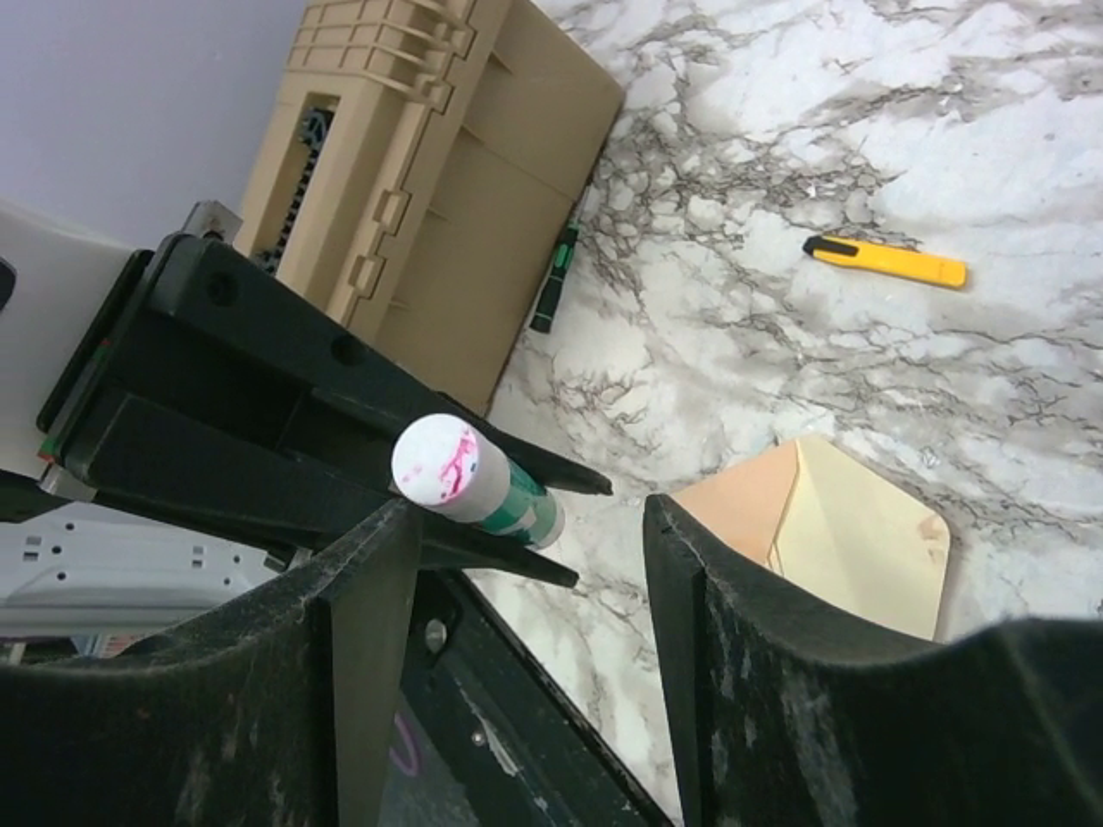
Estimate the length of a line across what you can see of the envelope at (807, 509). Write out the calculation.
Physical size ~ 14.0 cm
Edges: (731, 467), (942, 585)
Size in the image = sqrt((942 - 731)**2 + (585 - 467)**2) = 242 px
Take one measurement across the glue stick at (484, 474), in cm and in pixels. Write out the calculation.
Physical size ~ 1.8 cm
Edges: (461, 521), (497, 449)
Size in the image = sqrt((497 - 461)**2 + (521 - 449)**2) = 80 px
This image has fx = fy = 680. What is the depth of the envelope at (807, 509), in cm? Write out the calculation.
Depth = focal length * physical size / size in the image = 680 * 14.0 / 242 = 39.3 cm
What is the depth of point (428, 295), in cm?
53.9
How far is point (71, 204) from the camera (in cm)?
63.3
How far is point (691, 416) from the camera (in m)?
0.48
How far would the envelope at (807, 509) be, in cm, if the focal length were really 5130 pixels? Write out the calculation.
Depth = focal length * physical size / size in the image = 5130 * 14.0 / 242 = 296.8 cm
